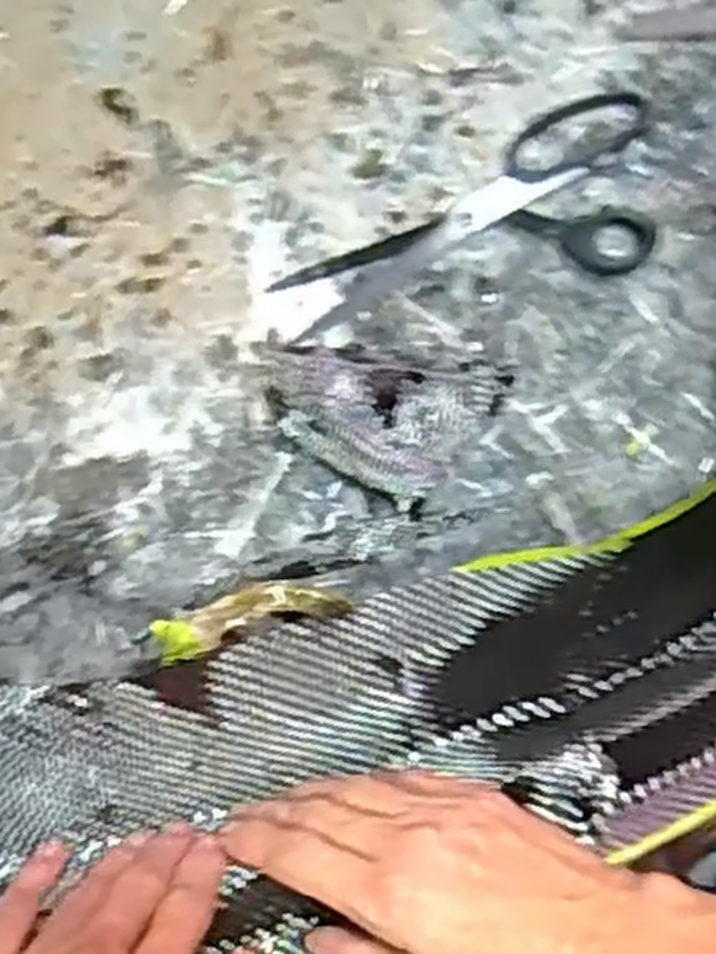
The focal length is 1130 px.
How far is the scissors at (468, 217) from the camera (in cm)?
64.8
